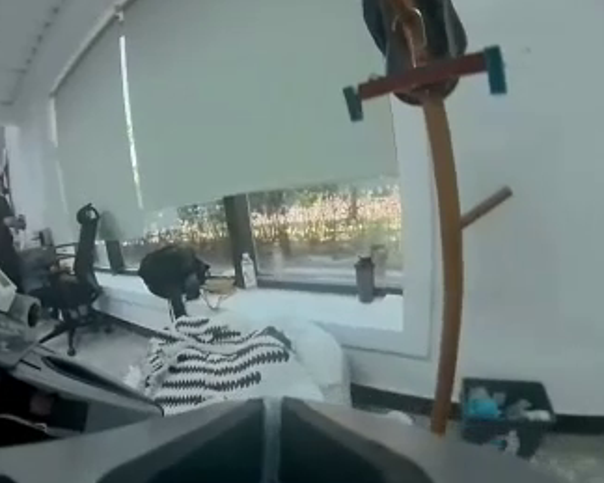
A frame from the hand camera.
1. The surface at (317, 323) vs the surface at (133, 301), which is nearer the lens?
surface at (317, 323)
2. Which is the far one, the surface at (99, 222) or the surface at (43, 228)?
surface at (43, 228)
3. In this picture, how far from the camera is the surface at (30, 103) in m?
2.39
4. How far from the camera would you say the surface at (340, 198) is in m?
1.28
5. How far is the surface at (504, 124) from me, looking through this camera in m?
0.69
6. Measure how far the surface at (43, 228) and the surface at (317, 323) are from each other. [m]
3.51
